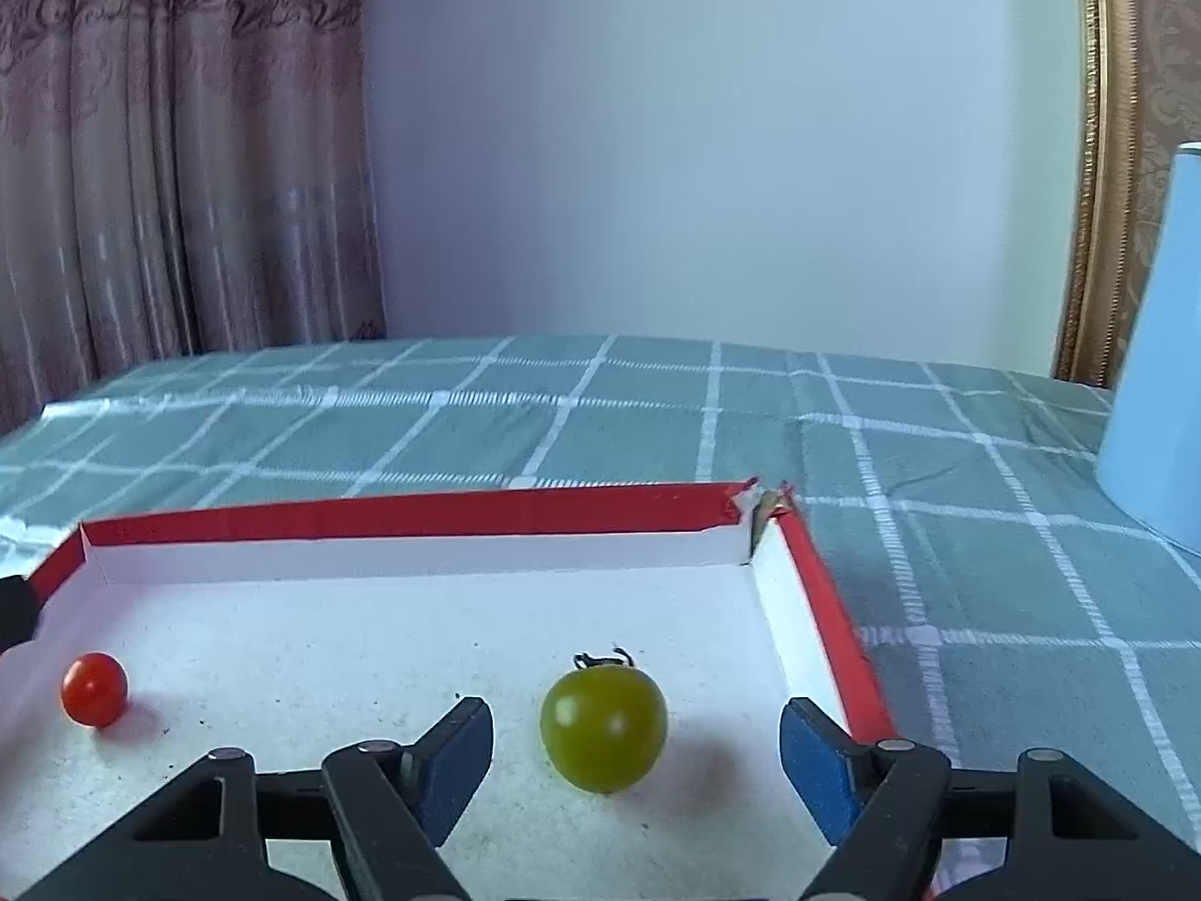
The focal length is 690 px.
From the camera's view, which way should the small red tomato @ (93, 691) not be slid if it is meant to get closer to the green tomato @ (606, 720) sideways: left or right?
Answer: Left
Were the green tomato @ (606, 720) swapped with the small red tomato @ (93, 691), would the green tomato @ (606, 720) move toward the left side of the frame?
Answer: Yes
